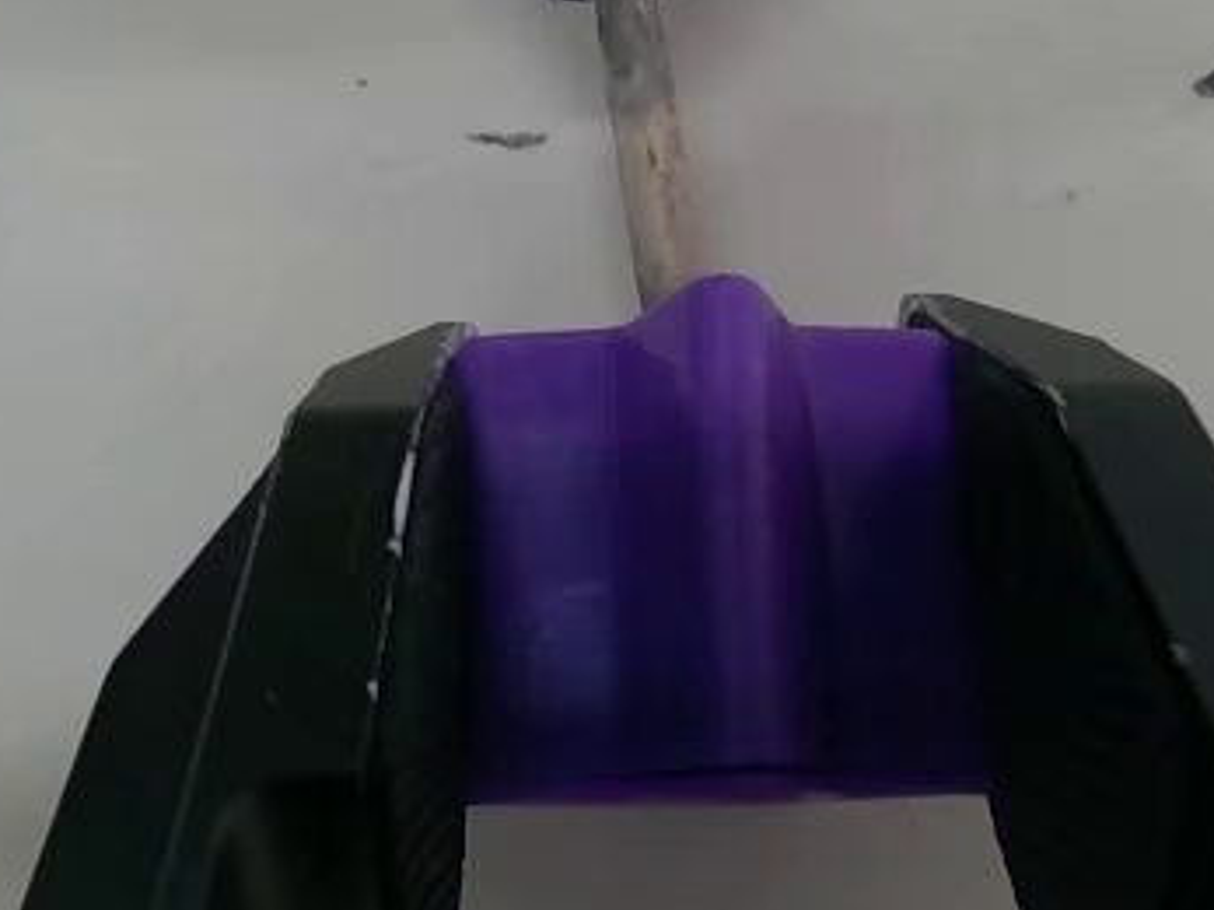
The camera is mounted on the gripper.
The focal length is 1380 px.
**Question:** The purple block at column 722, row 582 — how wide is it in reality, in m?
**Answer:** about 0.028 m

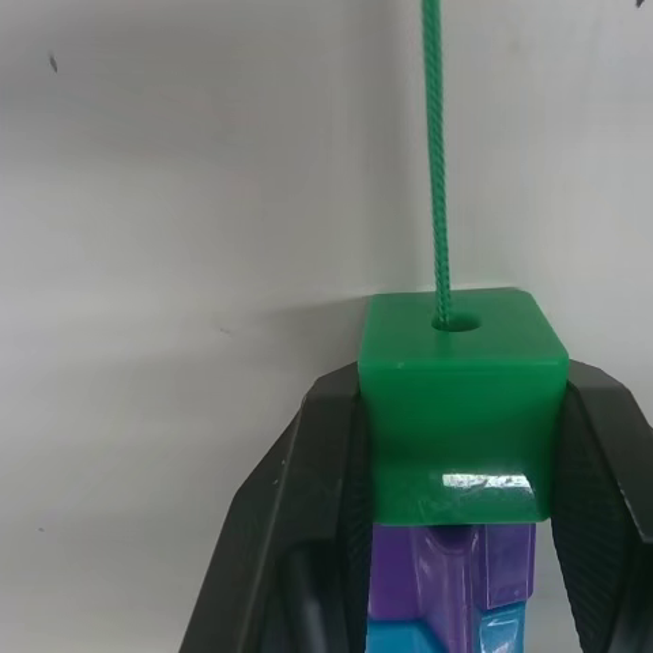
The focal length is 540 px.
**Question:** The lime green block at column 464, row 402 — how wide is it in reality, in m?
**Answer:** about 0.028 m

